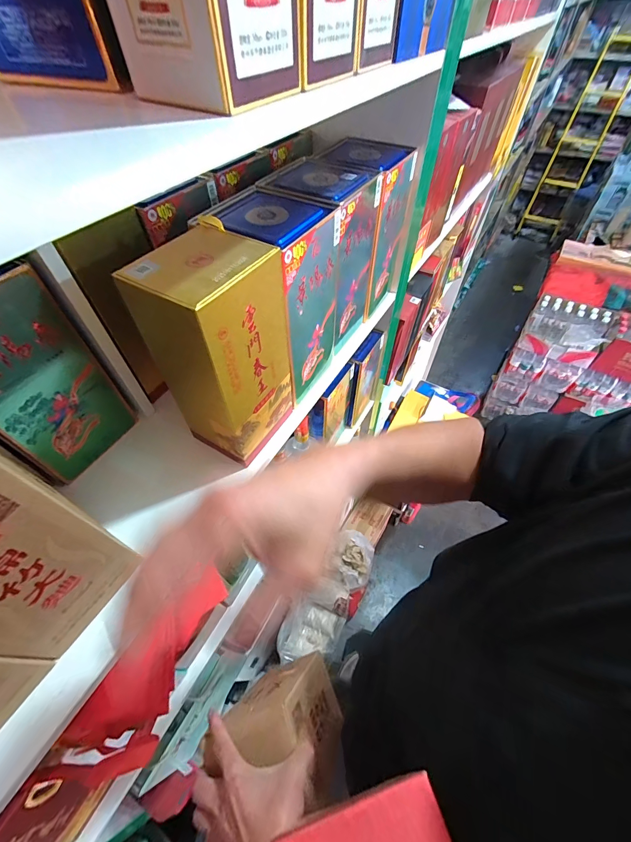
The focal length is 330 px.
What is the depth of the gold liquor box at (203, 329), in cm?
44.7
